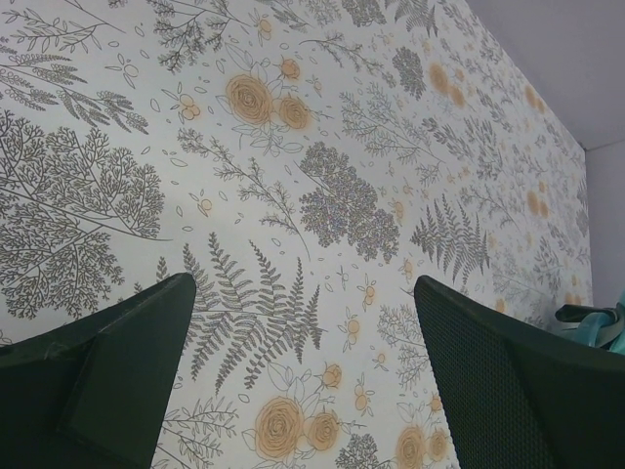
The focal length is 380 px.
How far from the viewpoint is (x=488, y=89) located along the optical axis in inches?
21.72

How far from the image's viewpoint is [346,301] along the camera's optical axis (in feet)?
1.039

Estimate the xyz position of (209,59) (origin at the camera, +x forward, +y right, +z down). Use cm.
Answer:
(27.2, -6.8, -12.8)

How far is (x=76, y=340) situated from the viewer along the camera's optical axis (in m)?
0.081

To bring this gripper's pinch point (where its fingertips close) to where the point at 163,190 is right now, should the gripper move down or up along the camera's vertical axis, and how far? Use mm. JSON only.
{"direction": "up", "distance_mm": 48}

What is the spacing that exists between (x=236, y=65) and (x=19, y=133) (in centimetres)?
15.2

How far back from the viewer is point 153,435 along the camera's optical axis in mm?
114

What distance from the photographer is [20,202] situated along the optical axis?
191 millimetres

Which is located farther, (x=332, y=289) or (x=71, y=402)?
(x=332, y=289)

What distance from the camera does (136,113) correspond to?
23.4 cm

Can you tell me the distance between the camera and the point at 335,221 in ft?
1.061

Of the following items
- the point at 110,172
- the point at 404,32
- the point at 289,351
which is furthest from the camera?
the point at 404,32

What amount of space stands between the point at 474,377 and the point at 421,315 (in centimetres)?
4.5

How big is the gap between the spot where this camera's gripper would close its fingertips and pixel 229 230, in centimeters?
12.5

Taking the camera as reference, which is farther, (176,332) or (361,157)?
(361,157)

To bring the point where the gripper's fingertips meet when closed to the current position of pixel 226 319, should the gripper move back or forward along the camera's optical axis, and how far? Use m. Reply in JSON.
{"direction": "forward", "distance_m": 0.100}

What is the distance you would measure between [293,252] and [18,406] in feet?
0.771

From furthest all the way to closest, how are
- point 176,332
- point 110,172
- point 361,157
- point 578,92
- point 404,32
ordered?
point 578,92 → point 404,32 → point 361,157 → point 110,172 → point 176,332

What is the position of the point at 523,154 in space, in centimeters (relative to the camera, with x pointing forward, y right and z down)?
(59.4, 34.3, -13.0)

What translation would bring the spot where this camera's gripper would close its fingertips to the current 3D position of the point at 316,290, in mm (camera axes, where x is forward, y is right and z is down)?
(150, 11, 23)

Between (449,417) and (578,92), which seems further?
(578,92)

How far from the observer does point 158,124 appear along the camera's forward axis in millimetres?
242

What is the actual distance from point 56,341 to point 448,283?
39.2 cm

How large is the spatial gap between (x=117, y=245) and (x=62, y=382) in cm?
15.9

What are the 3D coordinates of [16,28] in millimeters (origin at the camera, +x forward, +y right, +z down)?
(202, -154, -111)

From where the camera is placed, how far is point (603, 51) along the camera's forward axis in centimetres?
60.5

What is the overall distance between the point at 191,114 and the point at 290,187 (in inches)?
3.49
